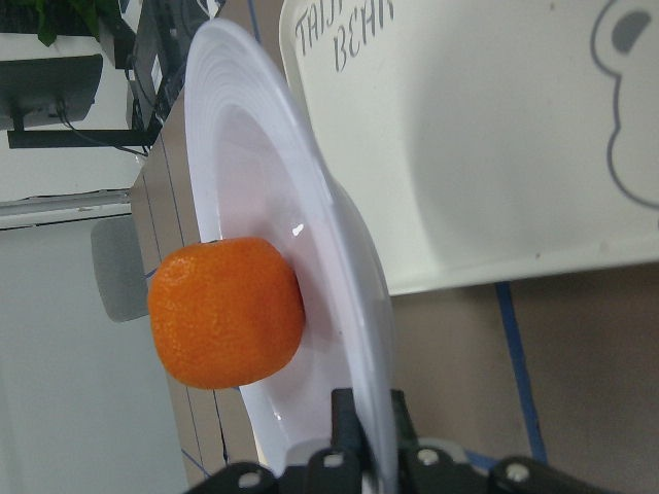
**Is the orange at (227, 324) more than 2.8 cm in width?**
yes

